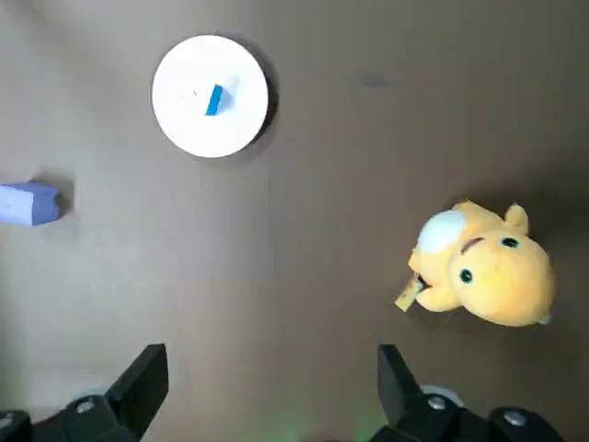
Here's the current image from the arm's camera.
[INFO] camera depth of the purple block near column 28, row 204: 22 in.
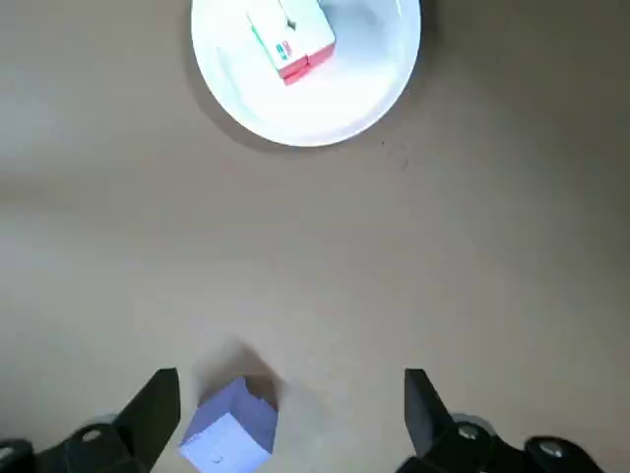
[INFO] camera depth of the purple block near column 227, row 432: 13 in.
